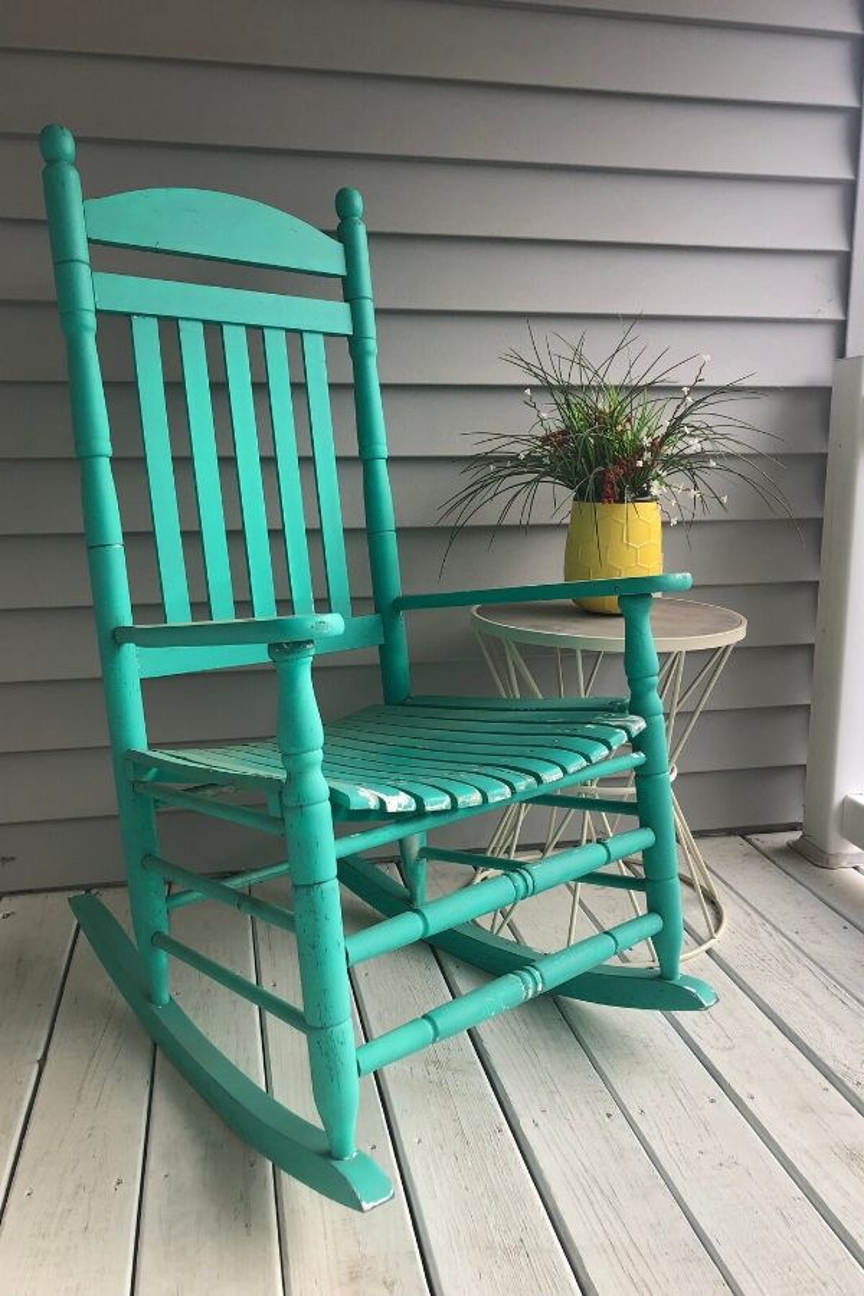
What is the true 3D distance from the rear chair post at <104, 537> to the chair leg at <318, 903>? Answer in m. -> 0.538 metres
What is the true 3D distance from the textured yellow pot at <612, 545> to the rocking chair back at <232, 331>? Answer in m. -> 0.581 metres
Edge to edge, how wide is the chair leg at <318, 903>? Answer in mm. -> 42 millimetres
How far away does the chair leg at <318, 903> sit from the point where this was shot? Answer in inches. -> 52.7 inches
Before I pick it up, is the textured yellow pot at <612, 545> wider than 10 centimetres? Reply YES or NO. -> YES
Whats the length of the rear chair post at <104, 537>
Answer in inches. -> 40.4 inches
